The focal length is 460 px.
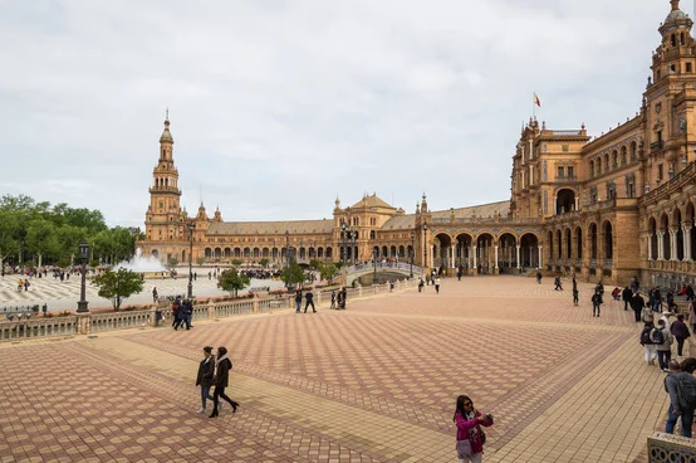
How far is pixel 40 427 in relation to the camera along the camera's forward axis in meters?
8.04

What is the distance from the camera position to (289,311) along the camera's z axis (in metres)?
26.1

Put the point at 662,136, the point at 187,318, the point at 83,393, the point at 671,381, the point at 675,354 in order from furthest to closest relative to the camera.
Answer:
1. the point at 662,136
2. the point at 187,318
3. the point at 675,354
4. the point at 83,393
5. the point at 671,381

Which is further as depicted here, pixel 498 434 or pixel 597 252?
pixel 597 252

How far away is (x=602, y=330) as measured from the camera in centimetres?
1827

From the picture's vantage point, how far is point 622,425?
26.6 ft

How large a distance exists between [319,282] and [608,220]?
3166cm

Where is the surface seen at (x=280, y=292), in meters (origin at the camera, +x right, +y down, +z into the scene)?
(-5.72, 5.19, 38.84)

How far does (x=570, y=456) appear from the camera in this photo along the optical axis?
692 cm

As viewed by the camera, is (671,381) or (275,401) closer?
(671,381)

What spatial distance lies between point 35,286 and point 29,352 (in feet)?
134

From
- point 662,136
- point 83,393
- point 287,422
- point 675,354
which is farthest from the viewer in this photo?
point 662,136

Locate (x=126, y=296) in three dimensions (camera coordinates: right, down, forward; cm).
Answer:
(-1152, 337, 2366)

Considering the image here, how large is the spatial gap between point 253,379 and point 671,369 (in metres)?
8.55

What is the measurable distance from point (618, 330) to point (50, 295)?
132 ft

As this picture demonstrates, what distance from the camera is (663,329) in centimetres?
1150

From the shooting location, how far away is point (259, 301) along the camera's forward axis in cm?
2548

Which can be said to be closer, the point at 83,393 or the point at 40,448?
the point at 40,448

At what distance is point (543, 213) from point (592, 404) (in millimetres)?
57714

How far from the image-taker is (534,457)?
22.7ft

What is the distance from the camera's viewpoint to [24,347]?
15.1 metres

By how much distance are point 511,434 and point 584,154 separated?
62507 mm

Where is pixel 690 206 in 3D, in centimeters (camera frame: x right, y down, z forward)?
(2029, -144, 2745)
